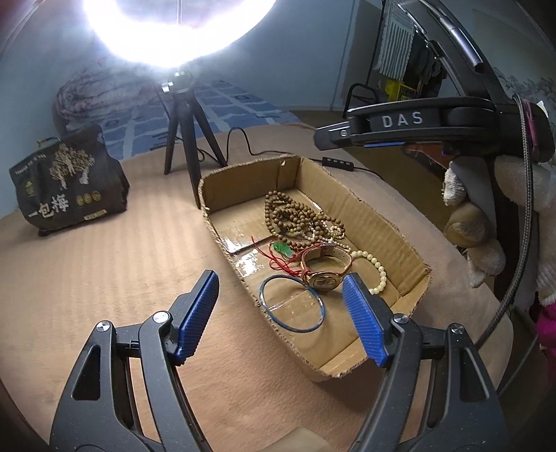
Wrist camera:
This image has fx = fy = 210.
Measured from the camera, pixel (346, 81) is one hundred seventy-six centimetres away.
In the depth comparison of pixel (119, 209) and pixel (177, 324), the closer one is pixel (177, 324).
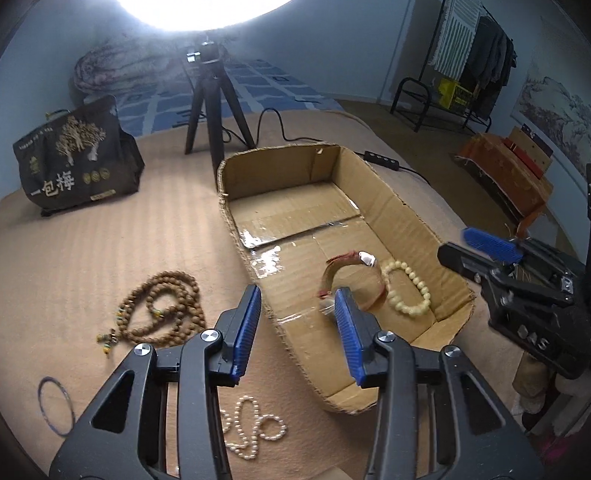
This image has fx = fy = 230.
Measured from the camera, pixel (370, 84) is one hundred fifty-eight centimetres away.
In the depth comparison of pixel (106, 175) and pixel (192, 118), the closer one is pixel (106, 175).
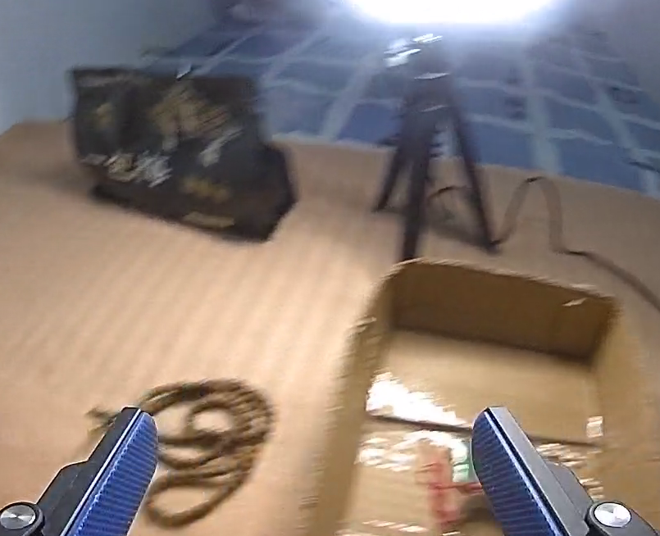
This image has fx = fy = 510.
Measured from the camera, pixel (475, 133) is sixty-five centimetres away.
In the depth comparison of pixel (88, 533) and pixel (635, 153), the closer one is pixel (88, 533).
